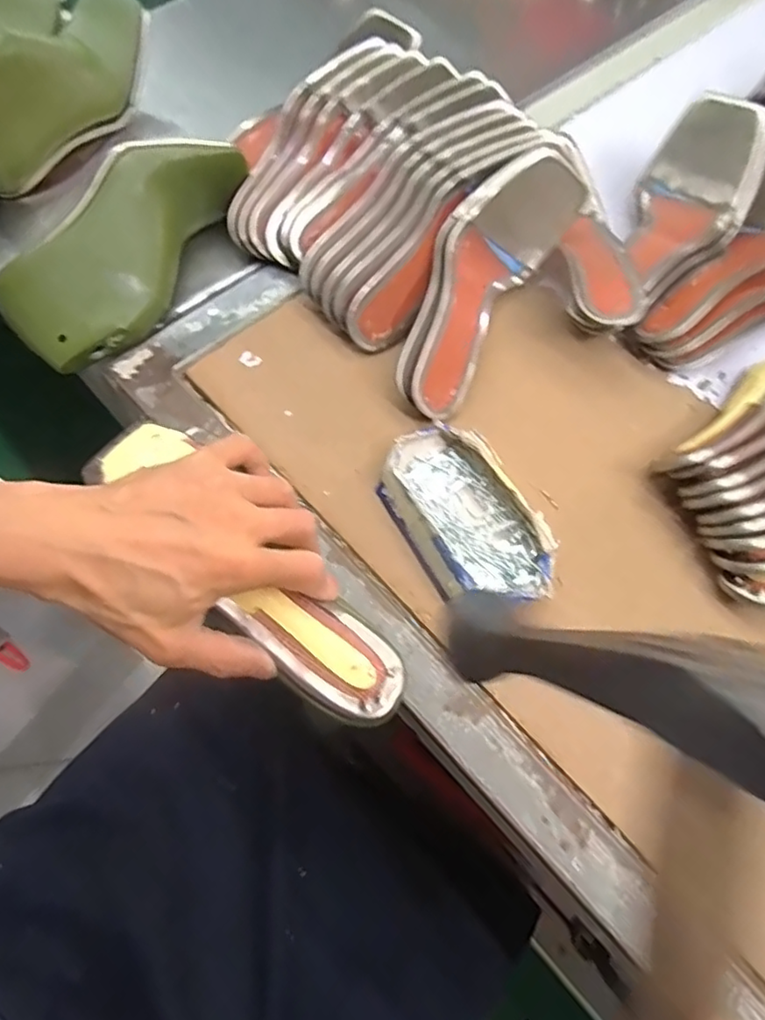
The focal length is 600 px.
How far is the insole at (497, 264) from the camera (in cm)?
46.0
